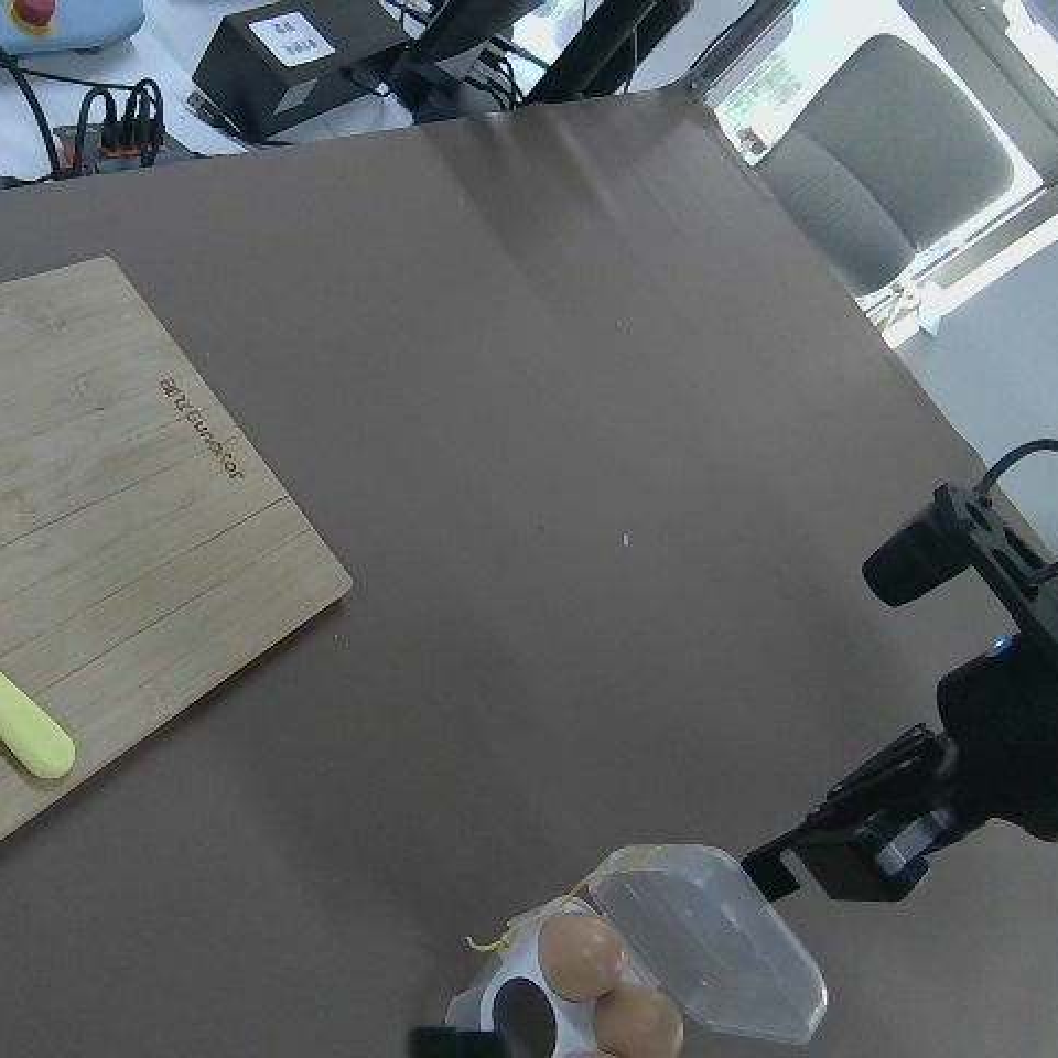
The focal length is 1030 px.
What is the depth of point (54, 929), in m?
0.424
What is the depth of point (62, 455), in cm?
51.2
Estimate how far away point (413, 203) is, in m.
0.826
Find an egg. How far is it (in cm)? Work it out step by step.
Pixel: (578, 946)
Edges: (581, 913), (581, 1001)
Apparent size = 1001 - 913 = 88 px
Actual size: about 4.2 cm
Depth = focal length * actual size / apparent size = 1030 * 4.2 / 88 = 49.2 cm
